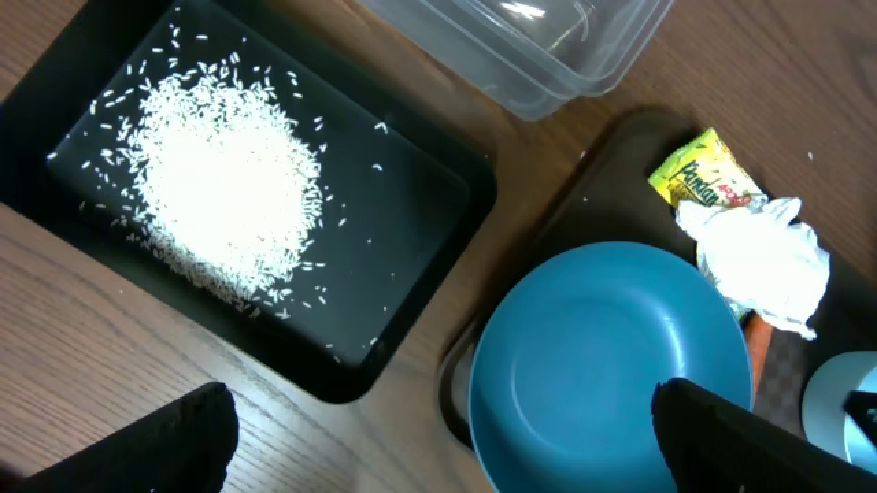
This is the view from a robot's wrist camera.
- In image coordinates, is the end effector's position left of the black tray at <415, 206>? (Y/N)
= N
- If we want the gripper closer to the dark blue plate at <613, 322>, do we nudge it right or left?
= right
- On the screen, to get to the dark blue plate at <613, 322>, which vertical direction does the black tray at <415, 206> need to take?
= down
